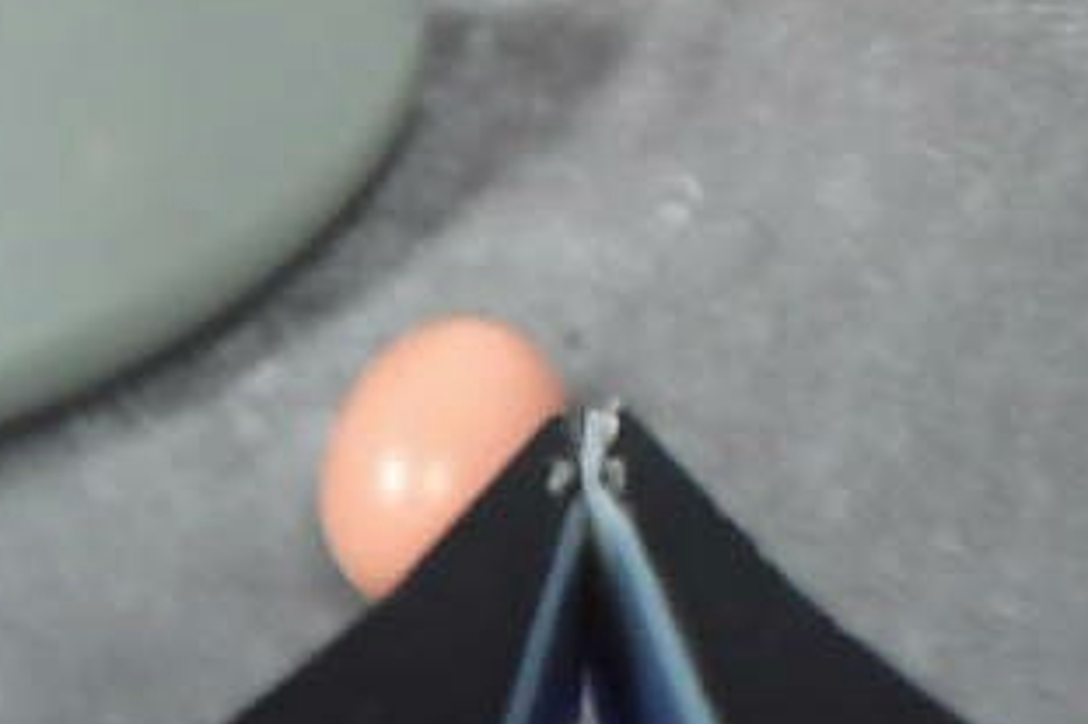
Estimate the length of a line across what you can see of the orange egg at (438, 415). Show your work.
True size ≈ 5.0 cm
Endpoints: (327, 532), (518, 332)
Size in the image = √((518 - 327)² + (532 - 332)²) = 277 px
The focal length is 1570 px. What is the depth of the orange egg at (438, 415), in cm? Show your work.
Distance = focal length × true size / size in the image = 1570 × 5.0 / 277 = 28.3 cm
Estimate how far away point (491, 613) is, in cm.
9.3
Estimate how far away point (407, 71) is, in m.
0.40
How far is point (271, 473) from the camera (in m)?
0.33
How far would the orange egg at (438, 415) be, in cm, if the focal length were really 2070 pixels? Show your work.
Distance = focal length × true size / size in the image = 2070 × 5.0 / 277 = 37.4 cm
